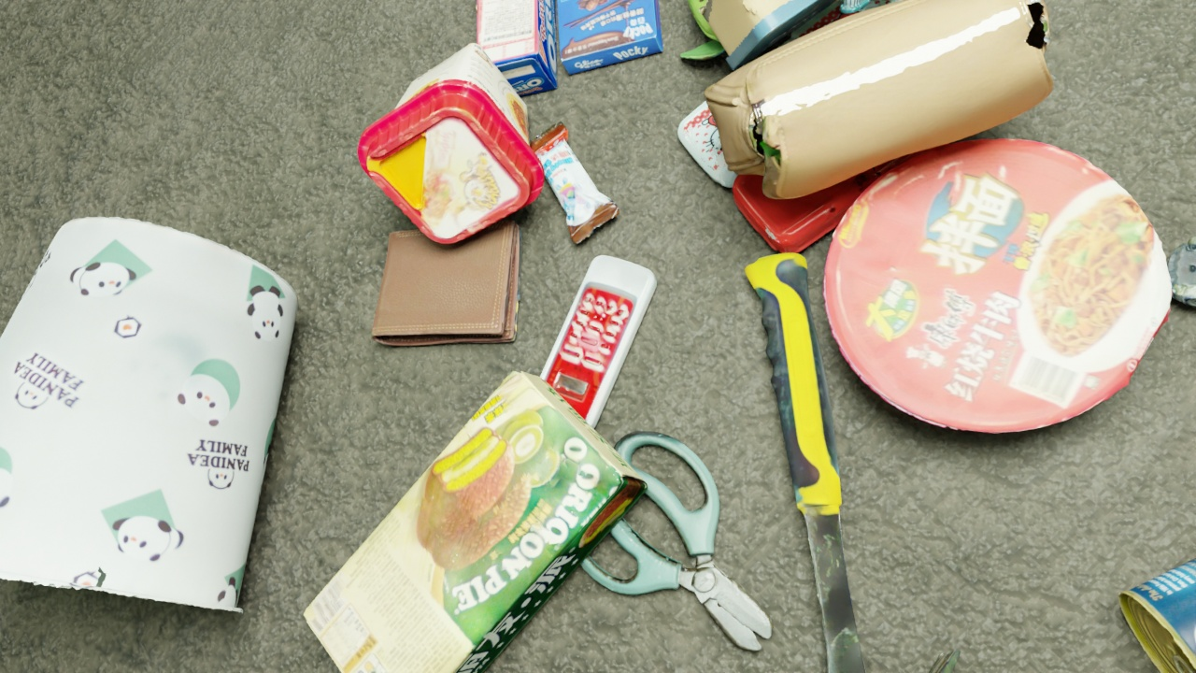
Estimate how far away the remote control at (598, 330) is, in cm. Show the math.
Opposite edges: (630, 261), (568, 402)
True size across the line of sight: about 11.7 cm
Size in pixels = sqrt((630 - 568)^2 + (402 - 261)^2) = 154 px
Focal length: about 860 px
Distance = focal length * true size / size in pixels = 860 * 11.7 / 154 = 65.3 cm
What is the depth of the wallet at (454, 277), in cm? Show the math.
Opposite edges: (380, 286), (518, 286)
True size across the line of sight: about 11.3 cm
Size in pixels = 518 - 380 = 138 px
Distance = focal length * true size / size in pixels = 860 * 11.3 / 138 = 70.4 cm
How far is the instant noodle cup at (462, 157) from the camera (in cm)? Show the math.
Opposite edges: (411, 82), (513, 213)
True size across the line of sight: about 13.1 cm
Size in pixels = sqrt((513 - 411)^2 + (213 - 82)^2) = 166 px
Distance = focal length * true size / size in pixels = 860 * 13.1 / 166 = 67.9 cm
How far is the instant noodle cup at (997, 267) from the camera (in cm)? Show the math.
Opposite edges: (824, 285), (1171, 285)
True size across the line of sight: about 22.4 cm
Size in pixels = 1171 - 824 = 347 px
Distance = focal length * true size / size in pixels = 860 * 22.4 / 347 = 55.5 cm
